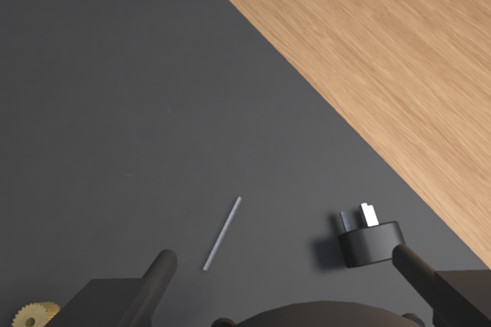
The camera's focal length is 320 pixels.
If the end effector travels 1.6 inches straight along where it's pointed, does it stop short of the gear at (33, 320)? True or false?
true

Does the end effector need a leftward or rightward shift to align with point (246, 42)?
left

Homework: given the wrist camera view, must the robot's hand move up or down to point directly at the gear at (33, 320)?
down

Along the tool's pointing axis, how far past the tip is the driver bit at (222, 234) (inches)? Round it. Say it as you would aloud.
five inches

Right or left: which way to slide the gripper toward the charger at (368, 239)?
right

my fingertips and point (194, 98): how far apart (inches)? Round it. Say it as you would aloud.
nine inches

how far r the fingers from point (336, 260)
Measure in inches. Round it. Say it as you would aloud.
six inches

